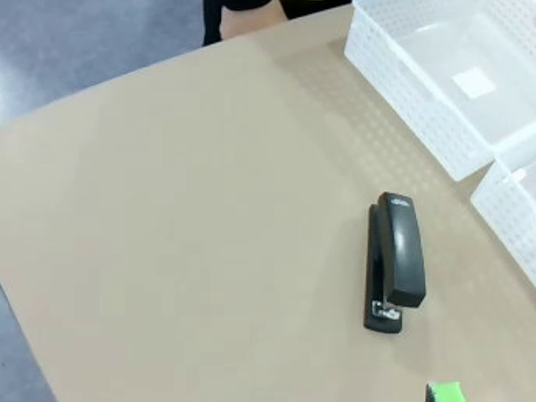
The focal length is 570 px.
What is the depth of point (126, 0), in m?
1.89
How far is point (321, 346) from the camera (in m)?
0.45
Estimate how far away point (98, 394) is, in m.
0.41
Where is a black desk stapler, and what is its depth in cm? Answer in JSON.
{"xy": [396, 264], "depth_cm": 42.4}
